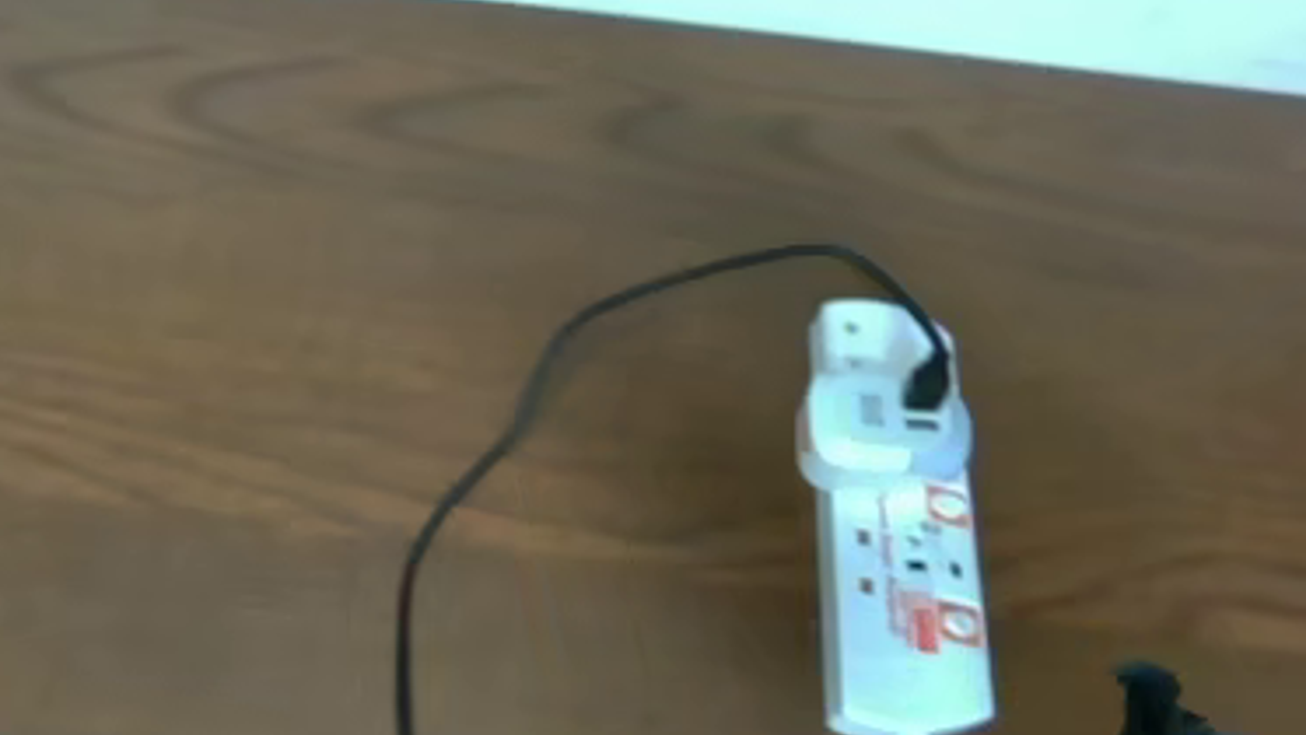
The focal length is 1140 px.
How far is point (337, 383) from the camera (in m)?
0.552
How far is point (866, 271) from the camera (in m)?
0.590
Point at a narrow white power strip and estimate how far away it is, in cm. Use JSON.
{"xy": [884, 449], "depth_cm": 47.7}
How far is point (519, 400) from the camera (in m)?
0.549
